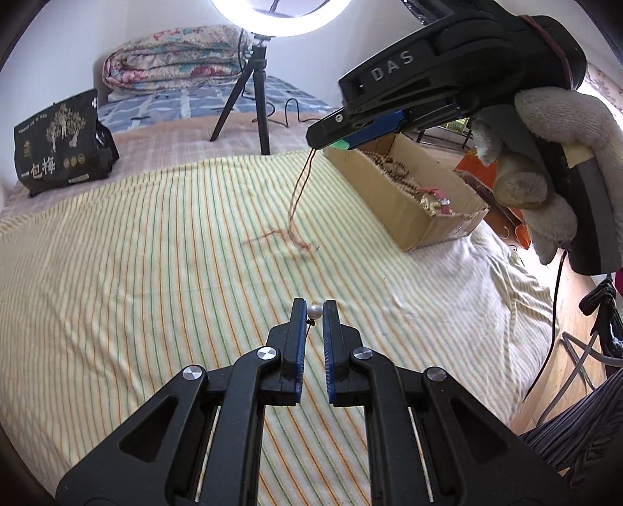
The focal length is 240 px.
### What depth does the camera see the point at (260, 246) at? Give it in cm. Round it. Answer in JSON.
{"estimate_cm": 23}

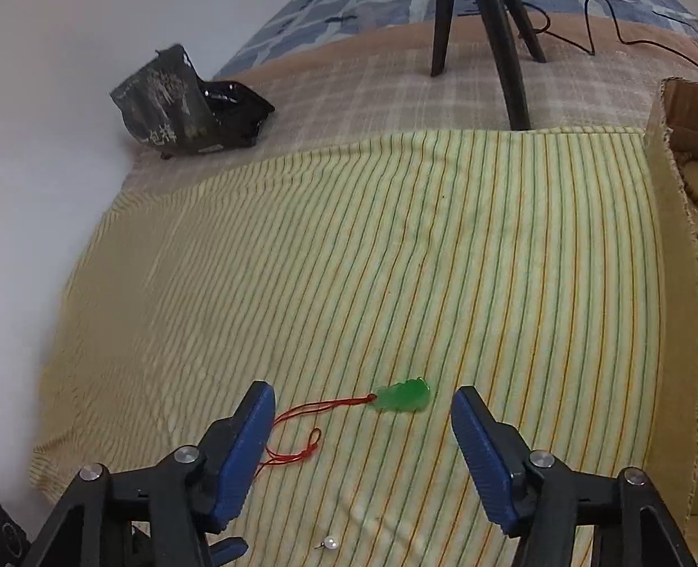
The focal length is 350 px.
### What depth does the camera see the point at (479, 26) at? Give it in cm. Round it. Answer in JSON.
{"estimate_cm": 31}

